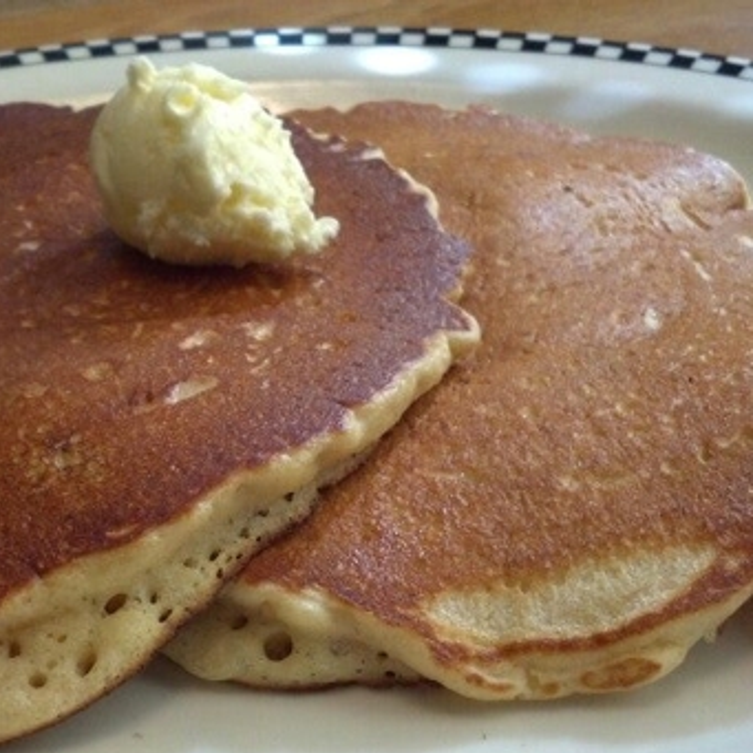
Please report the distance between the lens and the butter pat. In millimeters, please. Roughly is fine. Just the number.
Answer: 338
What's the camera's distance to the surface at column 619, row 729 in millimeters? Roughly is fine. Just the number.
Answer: 305
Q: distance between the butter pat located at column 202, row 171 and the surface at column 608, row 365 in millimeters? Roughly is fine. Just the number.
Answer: 79
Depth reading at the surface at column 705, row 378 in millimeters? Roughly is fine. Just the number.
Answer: 334
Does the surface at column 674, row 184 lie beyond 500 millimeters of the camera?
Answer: No.
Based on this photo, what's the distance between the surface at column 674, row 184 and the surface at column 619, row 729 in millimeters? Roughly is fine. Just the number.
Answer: 130
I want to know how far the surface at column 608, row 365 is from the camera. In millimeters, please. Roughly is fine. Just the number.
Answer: 338
